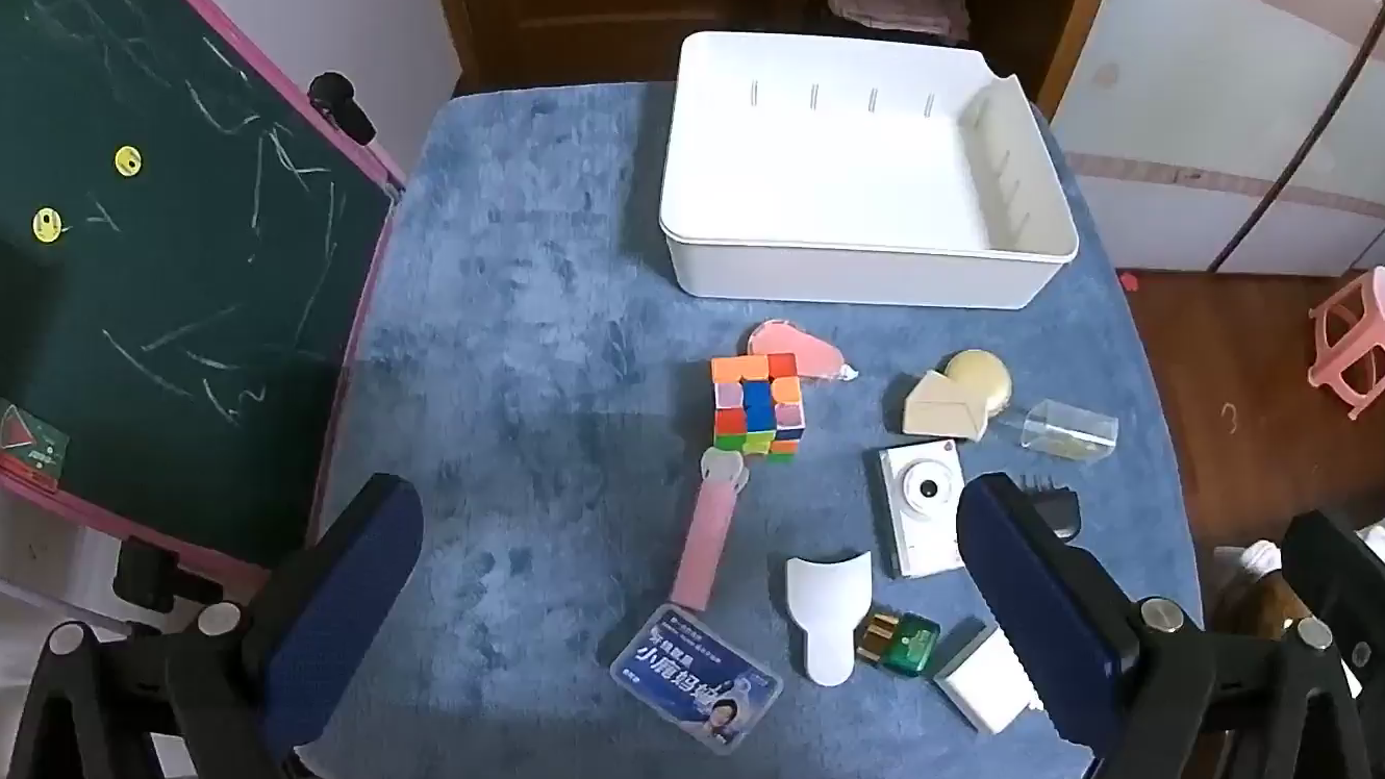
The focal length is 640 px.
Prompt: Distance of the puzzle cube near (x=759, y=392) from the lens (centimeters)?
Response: 39.1 cm

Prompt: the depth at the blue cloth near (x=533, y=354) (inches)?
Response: 18.5 in

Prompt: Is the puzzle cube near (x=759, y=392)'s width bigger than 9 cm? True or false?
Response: false

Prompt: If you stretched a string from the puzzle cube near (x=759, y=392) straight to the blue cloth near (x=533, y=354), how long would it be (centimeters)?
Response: 17.9 cm

